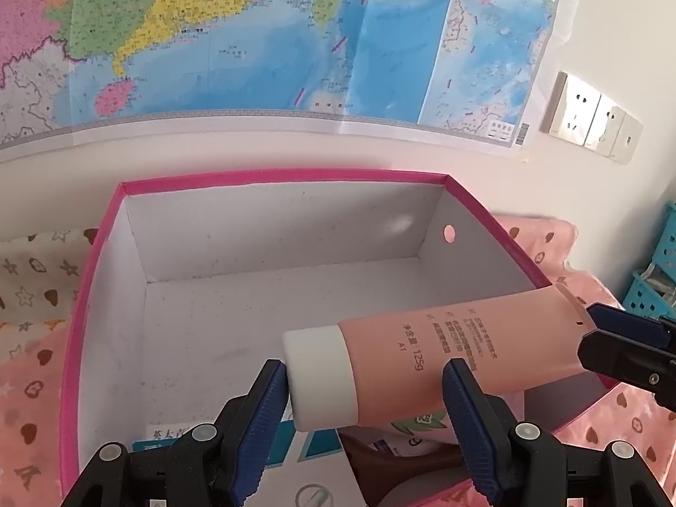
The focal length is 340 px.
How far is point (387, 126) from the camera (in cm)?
29.2
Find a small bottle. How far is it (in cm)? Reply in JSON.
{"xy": [372, 369], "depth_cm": 11.8}
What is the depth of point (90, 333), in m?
0.131
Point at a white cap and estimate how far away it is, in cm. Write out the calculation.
Pixel: (317, 359)
Edges: (288, 383), (352, 373)
Size in the image = √((352 − 288)² + (383 − 373)²) = 65 px
Physical size ≈ 2.3 cm
Distance from the camera = focal length × physical size ÷ size in the image = 340 × 2.3 ÷ 65 = 12.0 cm
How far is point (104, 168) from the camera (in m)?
0.219
